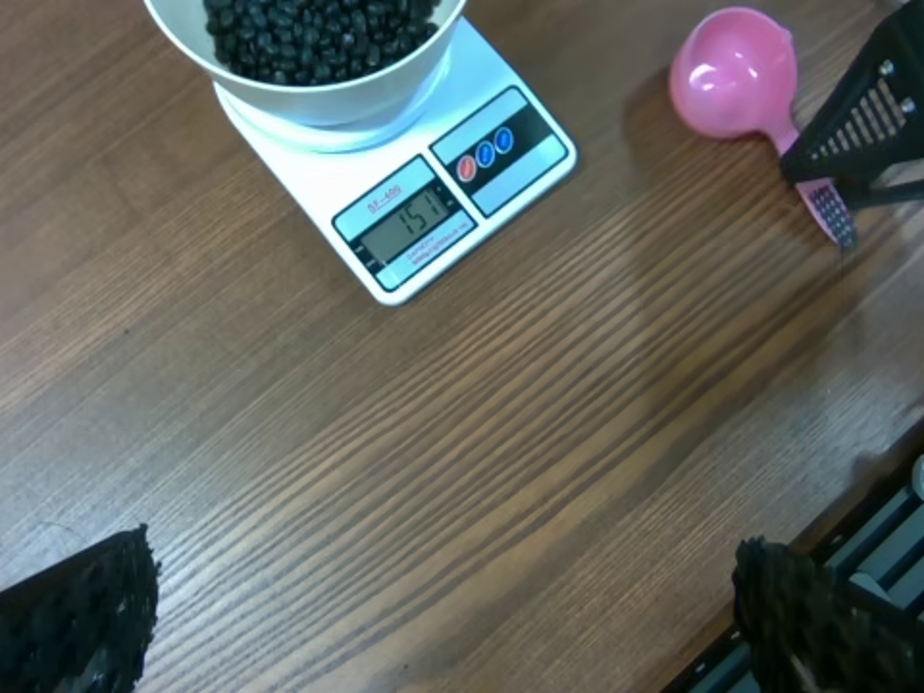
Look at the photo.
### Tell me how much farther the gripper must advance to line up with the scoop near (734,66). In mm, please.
approx. 335 mm

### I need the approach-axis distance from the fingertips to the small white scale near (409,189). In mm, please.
approx. 296 mm

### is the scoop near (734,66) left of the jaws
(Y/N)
N

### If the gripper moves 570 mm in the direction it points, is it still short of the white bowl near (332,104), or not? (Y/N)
N

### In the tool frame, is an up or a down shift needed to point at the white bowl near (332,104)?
up

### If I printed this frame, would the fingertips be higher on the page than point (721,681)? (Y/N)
Y

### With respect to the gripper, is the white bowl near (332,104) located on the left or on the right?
left

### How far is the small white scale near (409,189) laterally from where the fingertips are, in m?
left: 0.030 m

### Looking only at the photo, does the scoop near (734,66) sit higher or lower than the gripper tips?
higher

